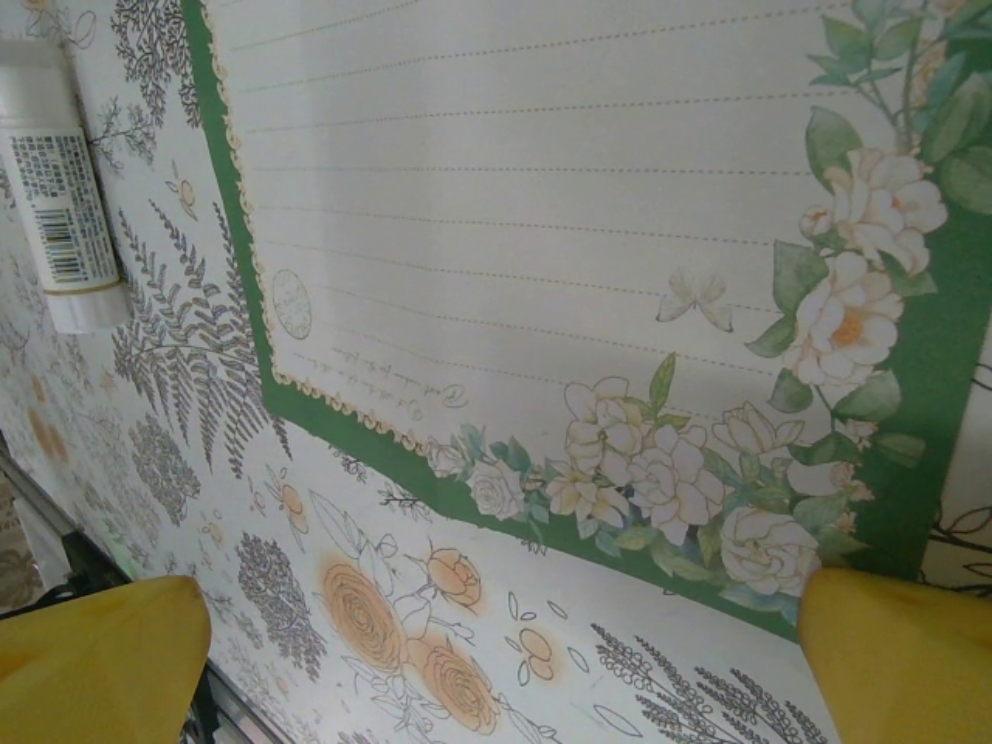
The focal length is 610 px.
Query: The white glue stick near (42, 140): left or right of the hand?
Result: Left
Query: The white glue stick — depth? (in inches)
Result: 7.9 inches
